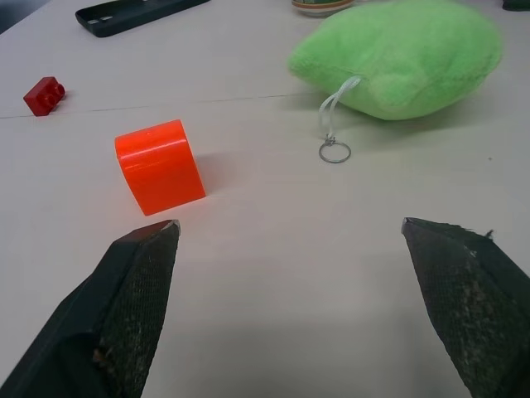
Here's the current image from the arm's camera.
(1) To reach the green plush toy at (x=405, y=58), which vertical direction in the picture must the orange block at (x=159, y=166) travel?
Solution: Up.
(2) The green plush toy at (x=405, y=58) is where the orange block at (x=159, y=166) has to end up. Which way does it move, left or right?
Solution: Right.
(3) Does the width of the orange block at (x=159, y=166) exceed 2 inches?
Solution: No.
